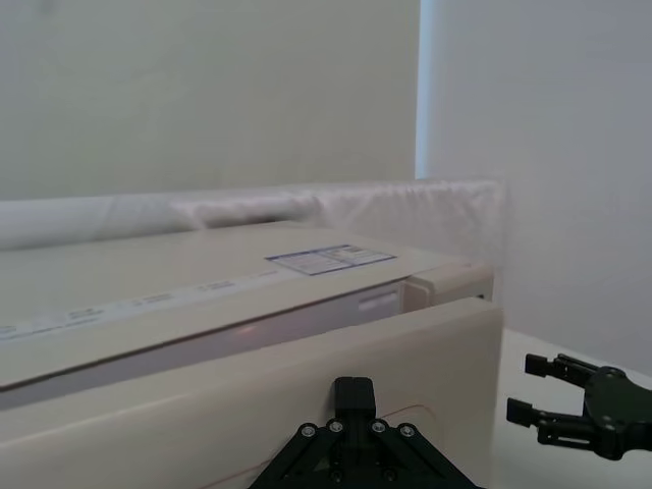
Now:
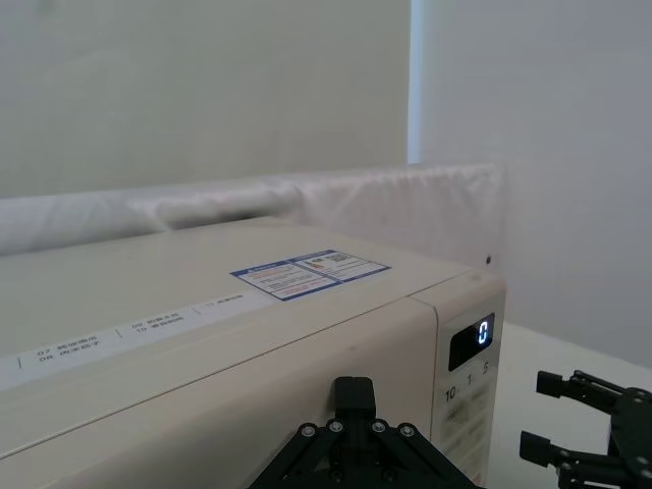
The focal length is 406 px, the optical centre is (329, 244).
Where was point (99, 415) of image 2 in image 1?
[189, 333]
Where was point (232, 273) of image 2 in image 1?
[266, 258]
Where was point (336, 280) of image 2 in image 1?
[352, 264]
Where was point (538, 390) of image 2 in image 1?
[526, 371]
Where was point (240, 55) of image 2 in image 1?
[266, 79]
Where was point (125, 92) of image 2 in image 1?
[167, 110]
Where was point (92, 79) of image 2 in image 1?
[140, 99]
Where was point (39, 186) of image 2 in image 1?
[92, 190]
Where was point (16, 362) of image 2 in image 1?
[117, 306]
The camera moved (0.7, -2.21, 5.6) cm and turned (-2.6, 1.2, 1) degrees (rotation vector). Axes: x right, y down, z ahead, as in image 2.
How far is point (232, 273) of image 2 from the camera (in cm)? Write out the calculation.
Match in image 1: (266, 258)
Lens distortion: small
With the camera's turn undone = (266, 258) rotated by (2.6, -1.2, -1) degrees = (257, 241)
Shift in y = 241 − 273 = -32 px
Pixels from centre = 241 − 244 = -3 px
Depth = (focal length × move down − pixels from centre × move ahead) / shift = (406 × (-2.21) − (-3) × 5.6) / (-32) = (-897.26 − (-16.8)) / (-32) = -880.46 / (-32) = 27.5 cm
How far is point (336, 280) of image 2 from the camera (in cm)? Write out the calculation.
Match in image 1: (352, 264)
Lens distortion: small
With the camera's turn undone = (352, 264) rotated by (2.6, -1.2, -1) degrees = (344, 245)
Shift in y = 245 − 280 = -35 px
Pixels from centre = 245 − 244 = 1 px
Depth = (focal length × move down − pixels from centre × move ahead) / shift = (406 × (-2.21) − 1 × 5.6) / (-35) = (-897.26 − 5.6) / (-35) = -902.86 / (-35) = 25.8 cm
